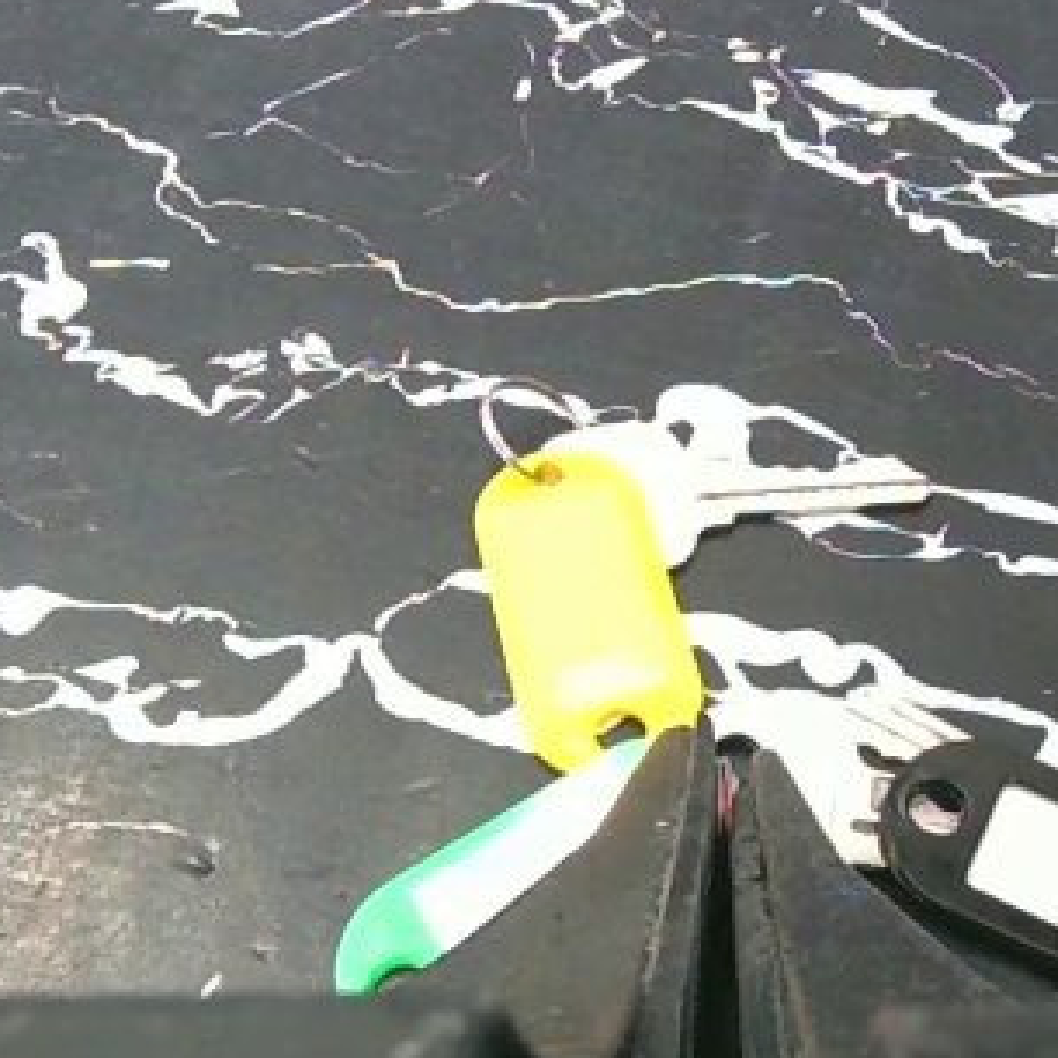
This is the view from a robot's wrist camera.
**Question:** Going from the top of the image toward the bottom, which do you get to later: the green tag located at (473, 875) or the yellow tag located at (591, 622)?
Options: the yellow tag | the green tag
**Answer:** the green tag

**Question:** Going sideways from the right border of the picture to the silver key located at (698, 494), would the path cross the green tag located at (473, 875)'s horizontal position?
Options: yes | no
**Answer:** no

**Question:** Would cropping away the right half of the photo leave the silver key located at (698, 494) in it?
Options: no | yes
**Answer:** no

